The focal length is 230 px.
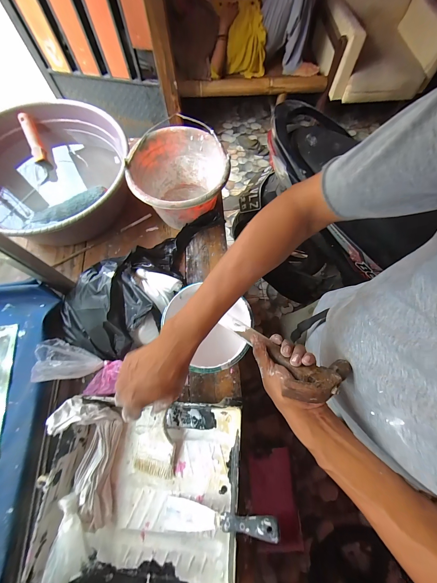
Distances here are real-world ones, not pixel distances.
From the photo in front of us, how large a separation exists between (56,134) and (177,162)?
1.257 feet

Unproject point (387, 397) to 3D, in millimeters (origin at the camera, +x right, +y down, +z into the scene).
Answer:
(175, 109, 235)

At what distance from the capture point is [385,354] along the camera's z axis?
0.26 metres

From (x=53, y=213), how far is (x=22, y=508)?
24.34 inches

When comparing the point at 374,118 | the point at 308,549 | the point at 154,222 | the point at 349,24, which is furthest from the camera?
the point at 374,118

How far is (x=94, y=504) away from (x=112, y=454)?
79 millimetres

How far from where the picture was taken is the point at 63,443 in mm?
468

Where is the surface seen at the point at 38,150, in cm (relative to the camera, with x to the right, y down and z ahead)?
(-48.0, -37.6, 64.2)

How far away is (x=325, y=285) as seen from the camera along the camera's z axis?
106.4 cm

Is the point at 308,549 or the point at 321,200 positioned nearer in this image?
the point at 321,200

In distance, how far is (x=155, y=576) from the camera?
0.41 metres

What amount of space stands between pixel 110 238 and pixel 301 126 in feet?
2.17

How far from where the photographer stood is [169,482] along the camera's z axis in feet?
1.51

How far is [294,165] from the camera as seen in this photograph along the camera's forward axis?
2.156 ft

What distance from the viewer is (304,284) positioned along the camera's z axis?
1.06 metres

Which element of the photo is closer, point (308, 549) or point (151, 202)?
point (151, 202)

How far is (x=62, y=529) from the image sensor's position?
39.9 centimetres

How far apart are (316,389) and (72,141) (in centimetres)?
91.7

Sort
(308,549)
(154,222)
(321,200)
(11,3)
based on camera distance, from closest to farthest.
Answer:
(321,200)
(154,222)
(308,549)
(11,3)

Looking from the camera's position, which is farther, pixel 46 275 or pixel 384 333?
pixel 46 275

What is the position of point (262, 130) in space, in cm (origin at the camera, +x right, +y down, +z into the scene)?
(36.6, -134.8, 196.0)

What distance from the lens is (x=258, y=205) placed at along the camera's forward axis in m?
0.89

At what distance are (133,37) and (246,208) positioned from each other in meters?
1.09
